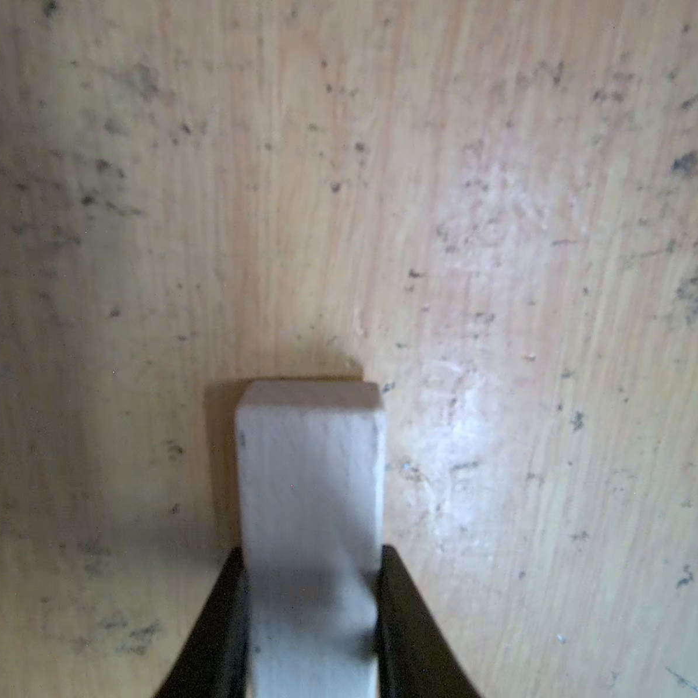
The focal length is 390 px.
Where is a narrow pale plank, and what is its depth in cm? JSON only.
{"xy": [308, 425], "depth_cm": 7.1}
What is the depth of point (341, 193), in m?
0.077
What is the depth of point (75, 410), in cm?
8.5
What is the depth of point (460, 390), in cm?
9.0
